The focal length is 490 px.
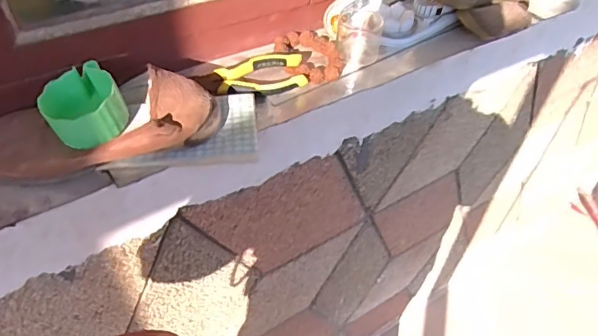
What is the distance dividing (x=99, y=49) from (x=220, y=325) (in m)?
0.49

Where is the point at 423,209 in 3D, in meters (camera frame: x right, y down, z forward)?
(0.258, 0.085, 1.006)

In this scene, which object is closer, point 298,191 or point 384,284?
point 298,191

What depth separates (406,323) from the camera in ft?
4.64

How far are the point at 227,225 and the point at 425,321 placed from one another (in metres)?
0.98

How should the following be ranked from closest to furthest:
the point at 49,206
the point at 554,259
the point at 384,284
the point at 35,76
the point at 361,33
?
the point at 49,206 < the point at 35,76 < the point at 361,33 < the point at 384,284 < the point at 554,259

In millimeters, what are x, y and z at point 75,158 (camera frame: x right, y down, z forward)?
(-214, -9, 465)

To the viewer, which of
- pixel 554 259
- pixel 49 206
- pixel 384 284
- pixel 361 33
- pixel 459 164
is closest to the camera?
pixel 49 206

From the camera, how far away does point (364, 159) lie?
2.390 feet

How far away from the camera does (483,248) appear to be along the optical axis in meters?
1.64

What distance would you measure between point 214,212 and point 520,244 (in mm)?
1432

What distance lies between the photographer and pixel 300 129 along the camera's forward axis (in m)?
0.59

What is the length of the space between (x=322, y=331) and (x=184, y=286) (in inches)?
21.11

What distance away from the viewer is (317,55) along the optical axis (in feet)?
2.15

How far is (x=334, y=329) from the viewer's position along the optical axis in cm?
117.9

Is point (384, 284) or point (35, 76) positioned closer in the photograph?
point (35, 76)

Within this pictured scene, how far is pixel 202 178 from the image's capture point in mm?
554

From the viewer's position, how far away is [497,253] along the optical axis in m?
1.63

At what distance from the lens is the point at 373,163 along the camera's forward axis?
755 mm

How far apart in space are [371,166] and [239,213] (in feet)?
0.76

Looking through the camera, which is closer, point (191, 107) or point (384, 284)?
point (191, 107)

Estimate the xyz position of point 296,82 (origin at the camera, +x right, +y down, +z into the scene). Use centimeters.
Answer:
(-0.4, -10.3, 59.1)

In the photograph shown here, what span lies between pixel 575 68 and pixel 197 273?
0.81m
